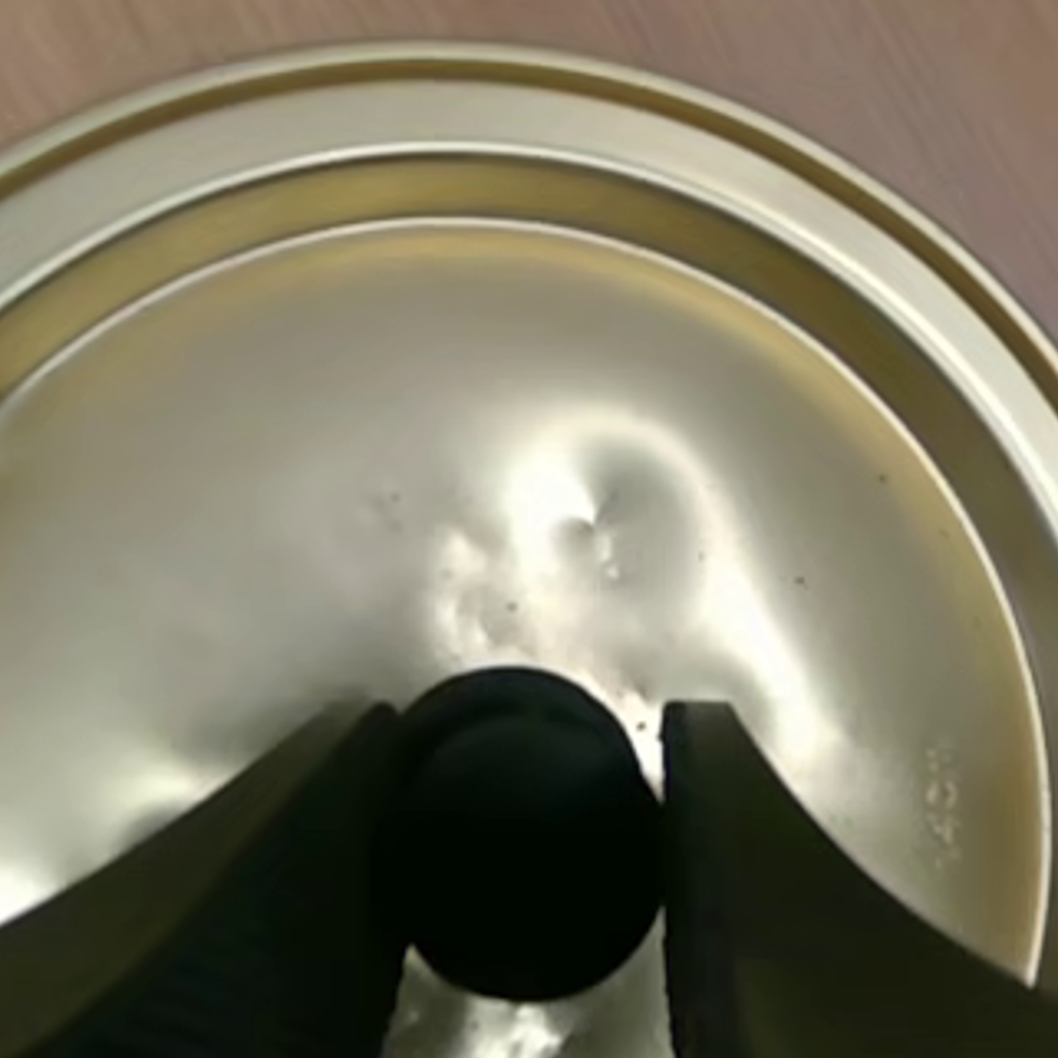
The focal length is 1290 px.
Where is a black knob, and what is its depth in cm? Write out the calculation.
Location: (532, 822)
Edge pixels: (525, 667), (525, 1000)
Size in the image = 1000 - 667 = 333 px
Real size ≈ 3.0 cm
Distance = focal length · real size / size in the image = 1290 · 3.0 / 333 = 11.6 cm
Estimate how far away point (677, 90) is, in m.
0.144
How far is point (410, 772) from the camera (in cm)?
12.0
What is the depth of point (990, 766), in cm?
15.3
